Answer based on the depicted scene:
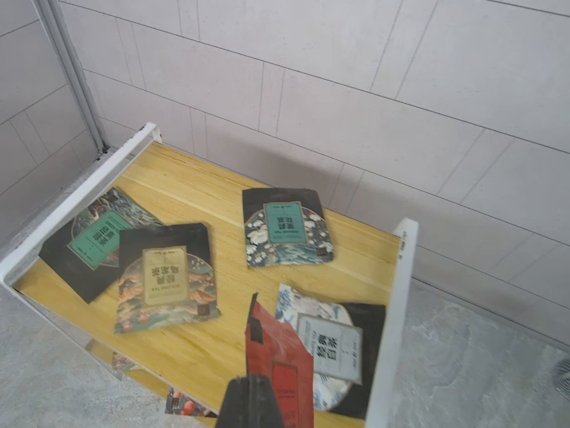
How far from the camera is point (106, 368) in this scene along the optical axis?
503mm

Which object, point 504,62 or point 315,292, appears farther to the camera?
point 504,62

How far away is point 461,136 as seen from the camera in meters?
0.479

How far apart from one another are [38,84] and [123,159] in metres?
0.524

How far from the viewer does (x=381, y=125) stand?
512mm

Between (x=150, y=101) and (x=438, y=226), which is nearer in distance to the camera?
(x=438, y=226)

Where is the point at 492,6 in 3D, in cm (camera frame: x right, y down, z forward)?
(22.2, -21.0, 36.9)

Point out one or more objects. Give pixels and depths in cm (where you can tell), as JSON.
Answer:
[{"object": "white-label tea bag", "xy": [333, 345], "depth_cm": 24.0}, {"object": "green-label tea bag", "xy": [97, 239], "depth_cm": 26.4}, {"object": "white frame rail", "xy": [388, 327], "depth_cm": 23.4}, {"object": "shelf", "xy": [196, 188], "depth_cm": 32.0}, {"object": "red tea bag", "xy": [280, 352]}]

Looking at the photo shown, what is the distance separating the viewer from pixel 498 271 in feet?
2.030

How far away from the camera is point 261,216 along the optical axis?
0.999ft

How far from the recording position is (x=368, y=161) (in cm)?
56.5

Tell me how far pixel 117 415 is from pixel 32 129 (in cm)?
58.4

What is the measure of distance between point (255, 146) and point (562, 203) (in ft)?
1.597

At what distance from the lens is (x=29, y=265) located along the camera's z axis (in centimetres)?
24.3

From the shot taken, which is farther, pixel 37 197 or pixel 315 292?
pixel 37 197

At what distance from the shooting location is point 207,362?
0.225m

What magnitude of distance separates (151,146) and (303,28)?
27.4cm

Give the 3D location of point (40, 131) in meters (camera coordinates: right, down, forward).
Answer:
(-0.561, -0.176, 0.648)
